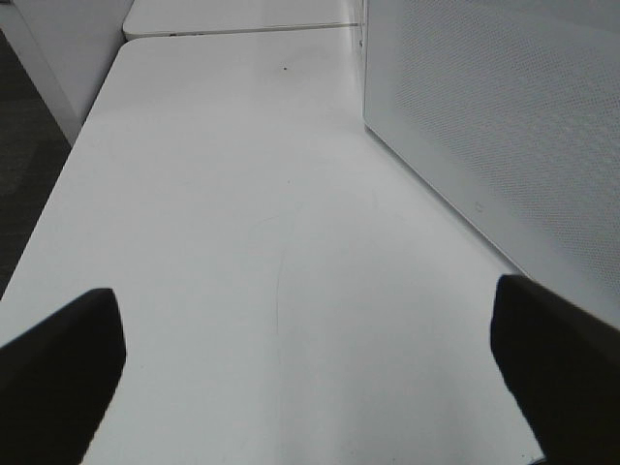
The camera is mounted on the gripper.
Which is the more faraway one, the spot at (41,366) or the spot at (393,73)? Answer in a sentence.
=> It's the spot at (393,73).
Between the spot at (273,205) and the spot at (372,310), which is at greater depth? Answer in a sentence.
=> The spot at (273,205) lies farther out.
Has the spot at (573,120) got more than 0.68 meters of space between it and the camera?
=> no
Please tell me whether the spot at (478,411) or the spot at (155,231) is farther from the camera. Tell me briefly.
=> The spot at (155,231), by depth.
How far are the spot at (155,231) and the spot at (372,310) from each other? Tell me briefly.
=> Somewhere around 0.23 meters.
